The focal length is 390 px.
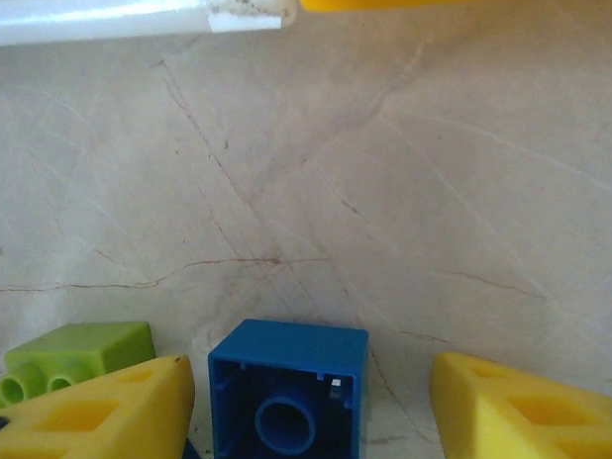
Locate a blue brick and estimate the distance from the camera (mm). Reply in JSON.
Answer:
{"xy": [287, 390], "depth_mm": 82}

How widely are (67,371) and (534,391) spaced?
10.2cm

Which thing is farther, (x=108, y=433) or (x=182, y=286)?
(x=182, y=286)

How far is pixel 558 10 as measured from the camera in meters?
0.076

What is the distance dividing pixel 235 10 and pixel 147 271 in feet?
0.247

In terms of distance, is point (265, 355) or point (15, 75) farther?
point (15, 75)

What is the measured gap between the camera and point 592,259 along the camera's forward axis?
0.082 meters

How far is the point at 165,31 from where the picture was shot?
68 millimetres

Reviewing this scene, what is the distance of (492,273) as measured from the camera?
8.7 centimetres

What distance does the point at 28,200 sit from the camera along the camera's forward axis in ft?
0.378

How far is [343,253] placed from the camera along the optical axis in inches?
3.72

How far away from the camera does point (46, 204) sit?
4.49 inches

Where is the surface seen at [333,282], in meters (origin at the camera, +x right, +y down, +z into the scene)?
(0.007, 0.013, 0.096)

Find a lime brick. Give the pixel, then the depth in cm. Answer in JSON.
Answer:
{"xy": [76, 350], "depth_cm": 9.7}

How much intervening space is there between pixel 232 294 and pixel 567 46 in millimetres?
93

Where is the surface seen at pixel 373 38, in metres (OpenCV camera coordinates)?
(0.015, -0.042, 0.085)

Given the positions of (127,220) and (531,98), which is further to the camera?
(127,220)

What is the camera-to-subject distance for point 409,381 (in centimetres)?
9.6

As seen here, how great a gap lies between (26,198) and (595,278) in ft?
0.494
